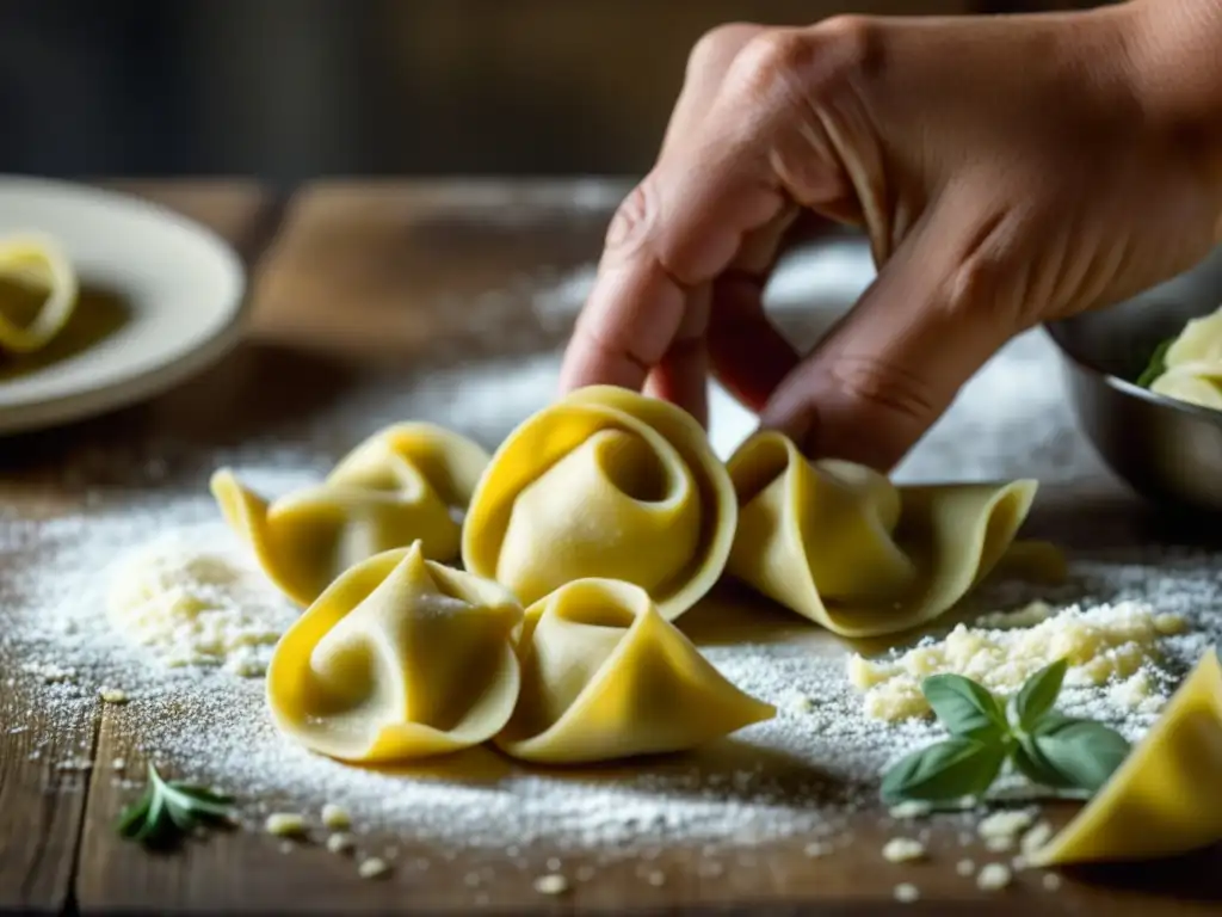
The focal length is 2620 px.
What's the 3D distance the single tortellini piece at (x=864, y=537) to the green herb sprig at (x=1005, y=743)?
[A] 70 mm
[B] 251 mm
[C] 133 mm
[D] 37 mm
A
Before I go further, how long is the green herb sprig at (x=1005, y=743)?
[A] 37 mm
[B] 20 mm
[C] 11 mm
A
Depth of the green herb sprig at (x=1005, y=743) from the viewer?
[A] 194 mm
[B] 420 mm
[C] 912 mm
B
